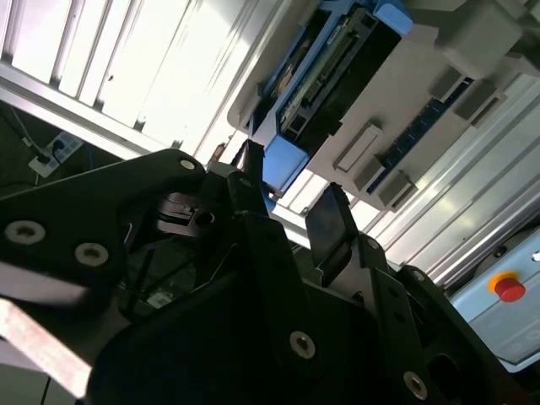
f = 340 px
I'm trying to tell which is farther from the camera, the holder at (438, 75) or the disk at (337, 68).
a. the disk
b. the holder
b
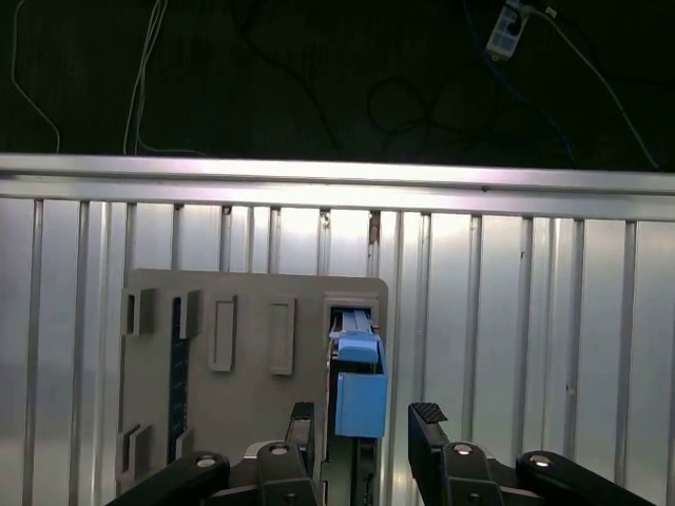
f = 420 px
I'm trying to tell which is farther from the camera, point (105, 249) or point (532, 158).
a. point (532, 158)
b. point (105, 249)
a
